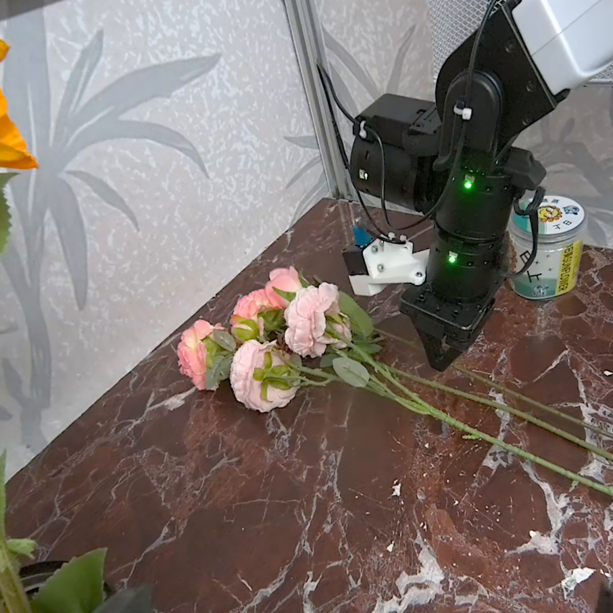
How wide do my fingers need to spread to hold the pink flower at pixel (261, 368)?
62 millimetres
